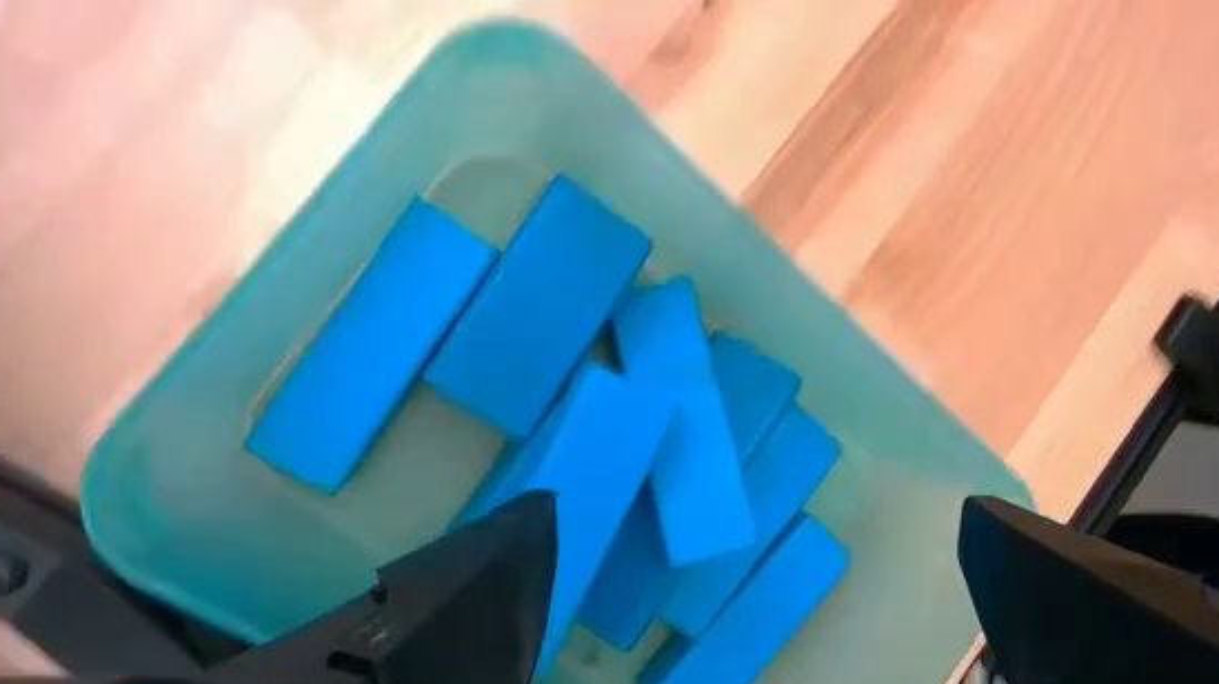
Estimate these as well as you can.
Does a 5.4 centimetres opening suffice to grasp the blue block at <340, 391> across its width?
yes
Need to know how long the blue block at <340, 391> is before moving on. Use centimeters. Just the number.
7.4
